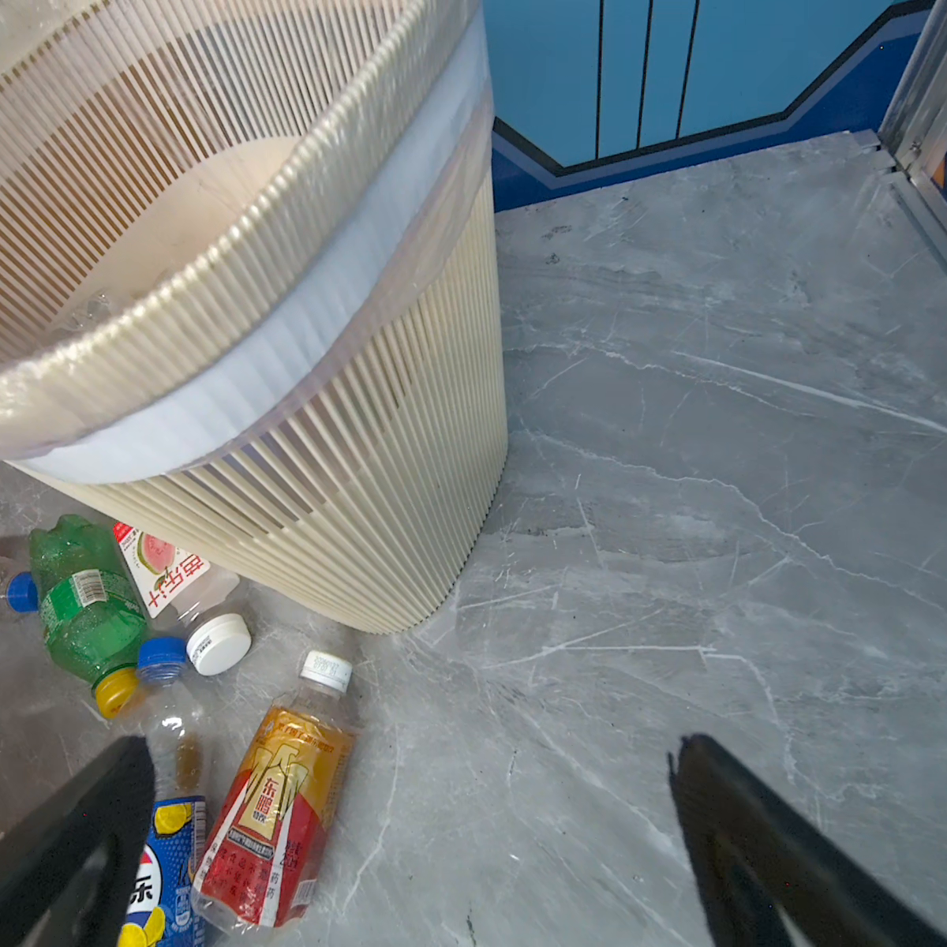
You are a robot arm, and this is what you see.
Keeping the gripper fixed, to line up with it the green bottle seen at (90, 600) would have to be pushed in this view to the right.
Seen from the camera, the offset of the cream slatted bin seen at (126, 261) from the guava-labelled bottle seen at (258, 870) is 95 millimeters left, 309 millimeters up and 53 millimeters forward.
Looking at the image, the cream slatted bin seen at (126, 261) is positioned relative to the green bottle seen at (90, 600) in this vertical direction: up.
